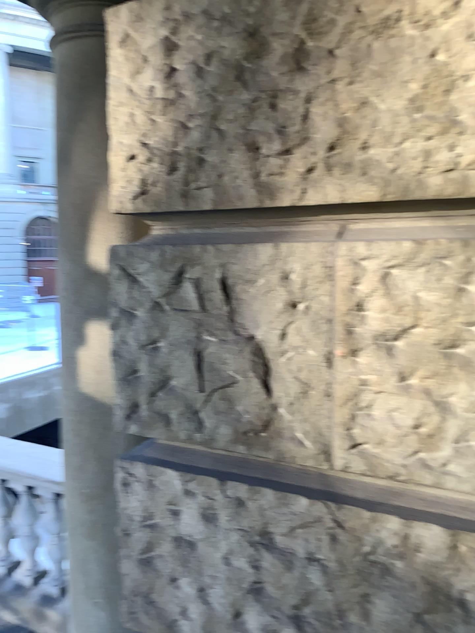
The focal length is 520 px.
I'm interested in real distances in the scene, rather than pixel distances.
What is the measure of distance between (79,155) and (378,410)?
4.19 ft

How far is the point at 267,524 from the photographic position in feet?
3.63

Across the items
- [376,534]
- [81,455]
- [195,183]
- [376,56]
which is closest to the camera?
[376,56]

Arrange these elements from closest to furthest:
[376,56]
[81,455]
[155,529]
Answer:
[376,56], [155,529], [81,455]

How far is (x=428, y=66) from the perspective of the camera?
879 mm

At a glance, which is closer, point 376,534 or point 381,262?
point 381,262

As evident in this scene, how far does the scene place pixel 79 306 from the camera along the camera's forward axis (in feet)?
5.80

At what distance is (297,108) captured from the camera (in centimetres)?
98

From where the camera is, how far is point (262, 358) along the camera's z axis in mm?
1067

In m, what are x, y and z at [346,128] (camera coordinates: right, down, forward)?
(0.20, -0.33, 0.95)

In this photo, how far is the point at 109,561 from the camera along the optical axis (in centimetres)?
184

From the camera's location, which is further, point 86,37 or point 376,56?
point 86,37

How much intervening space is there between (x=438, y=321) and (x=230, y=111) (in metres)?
0.57

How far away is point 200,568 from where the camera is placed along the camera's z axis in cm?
120

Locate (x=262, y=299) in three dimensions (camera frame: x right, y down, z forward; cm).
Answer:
(5, -2, 104)

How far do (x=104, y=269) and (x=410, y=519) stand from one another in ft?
3.82

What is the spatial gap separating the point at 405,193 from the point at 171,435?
71cm

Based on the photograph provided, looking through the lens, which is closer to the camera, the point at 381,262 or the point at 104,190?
the point at 381,262

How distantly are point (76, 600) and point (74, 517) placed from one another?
32 centimetres

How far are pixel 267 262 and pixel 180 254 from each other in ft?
0.66

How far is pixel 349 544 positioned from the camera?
3.36 feet

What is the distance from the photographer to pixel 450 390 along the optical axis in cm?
92

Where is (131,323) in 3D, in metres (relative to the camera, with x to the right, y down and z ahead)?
(-0.24, 0.03, 1.19)
